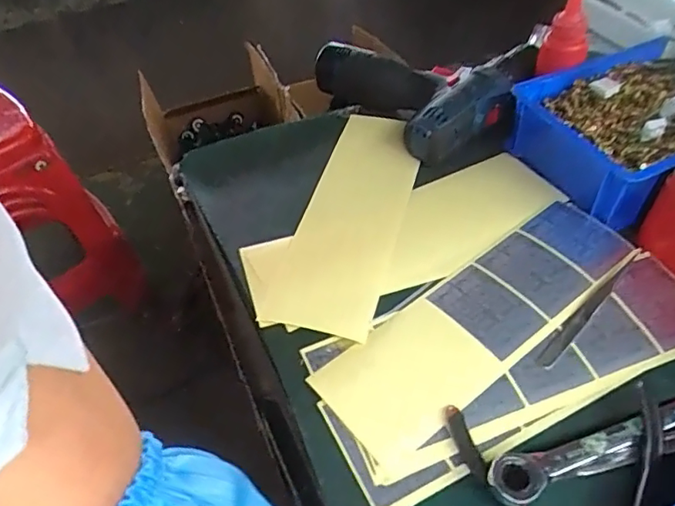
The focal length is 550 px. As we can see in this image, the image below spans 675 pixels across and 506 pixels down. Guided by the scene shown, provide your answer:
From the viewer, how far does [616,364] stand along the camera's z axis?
38.1 cm

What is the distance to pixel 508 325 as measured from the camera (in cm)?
40.3

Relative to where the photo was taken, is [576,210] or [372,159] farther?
[372,159]

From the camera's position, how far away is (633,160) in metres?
0.447

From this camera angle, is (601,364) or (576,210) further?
(576,210)

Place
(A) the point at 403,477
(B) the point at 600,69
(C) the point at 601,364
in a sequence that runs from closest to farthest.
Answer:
(A) the point at 403,477
(C) the point at 601,364
(B) the point at 600,69

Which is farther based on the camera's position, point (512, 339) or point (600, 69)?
point (600, 69)

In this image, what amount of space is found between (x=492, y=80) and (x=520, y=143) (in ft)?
0.231

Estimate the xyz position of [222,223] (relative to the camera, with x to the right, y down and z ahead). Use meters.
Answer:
(-0.101, -0.026, 0.482)

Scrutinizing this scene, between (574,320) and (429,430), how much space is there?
13.8 cm

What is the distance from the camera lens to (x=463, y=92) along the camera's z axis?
0.525 meters

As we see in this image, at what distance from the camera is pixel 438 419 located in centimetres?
35.9

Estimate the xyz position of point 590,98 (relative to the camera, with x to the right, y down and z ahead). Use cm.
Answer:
(22.4, -13.6, 48.8)

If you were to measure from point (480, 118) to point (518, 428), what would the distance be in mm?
293

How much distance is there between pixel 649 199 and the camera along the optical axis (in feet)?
1.425

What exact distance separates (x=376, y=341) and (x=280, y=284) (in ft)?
0.358

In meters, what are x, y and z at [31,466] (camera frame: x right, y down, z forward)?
(-0.086, 0.060, 0.156)

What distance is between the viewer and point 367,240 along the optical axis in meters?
0.489

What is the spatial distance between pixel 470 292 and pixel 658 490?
0.172 metres

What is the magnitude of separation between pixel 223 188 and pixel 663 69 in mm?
409

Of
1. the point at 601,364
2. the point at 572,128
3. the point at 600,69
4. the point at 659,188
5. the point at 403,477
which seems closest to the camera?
the point at 403,477

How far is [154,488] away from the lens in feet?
0.625

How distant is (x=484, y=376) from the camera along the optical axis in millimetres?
376
